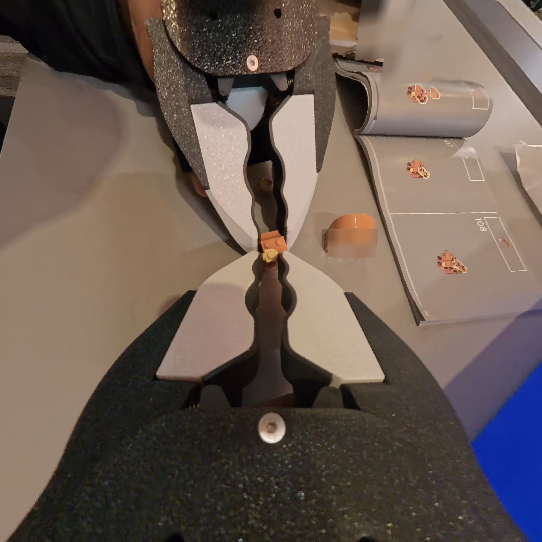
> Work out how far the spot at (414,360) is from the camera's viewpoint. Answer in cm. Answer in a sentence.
Measured from the camera, the spot at (414,360) is 6.9 cm away.
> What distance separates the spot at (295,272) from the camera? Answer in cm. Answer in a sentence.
The distance from the camera to the spot at (295,272) is 10.7 cm.
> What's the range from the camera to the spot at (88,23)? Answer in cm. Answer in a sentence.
The spot at (88,23) appears at a camera distance of 17.7 cm.
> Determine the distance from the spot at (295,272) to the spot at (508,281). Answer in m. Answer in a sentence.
Measured point to point, the spot at (295,272) and the spot at (508,281) are 0.208 m apart.
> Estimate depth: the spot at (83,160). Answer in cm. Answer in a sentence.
The depth of the spot at (83,160) is 18.1 cm.
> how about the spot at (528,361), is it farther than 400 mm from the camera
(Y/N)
N
